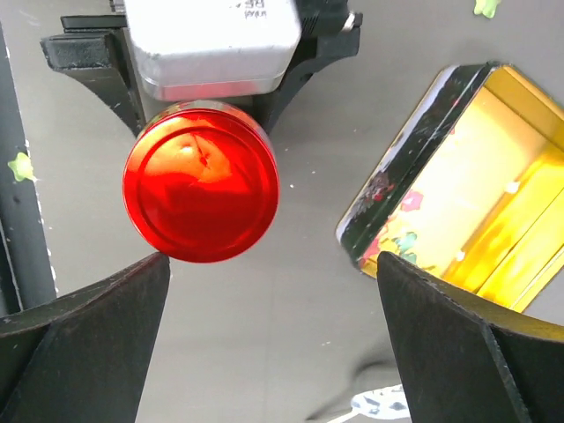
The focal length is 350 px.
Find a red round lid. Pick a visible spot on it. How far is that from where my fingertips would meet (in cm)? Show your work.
Where the fingertips would meet: pixel (273, 261), depth ≈ 14.9 cm
Red round lid: pixel (203, 189), depth ≈ 13.1 cm
Ahead = object depth - fingertip depth = 13.1 - 14.9 = -1.8 cm
Right of the fingertips ≈ -2.6 cm
Down from the fingertips ≈ -3.0 cm
Straight-line distance = sqrt(ahead^2 + right^2 + down^2) = sqrt((-1.8)^2 + (-2.6)^2 + (-3.0)^2) = 4.4 cm
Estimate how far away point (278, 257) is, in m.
0.304
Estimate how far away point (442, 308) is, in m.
0.091
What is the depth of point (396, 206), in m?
0.241
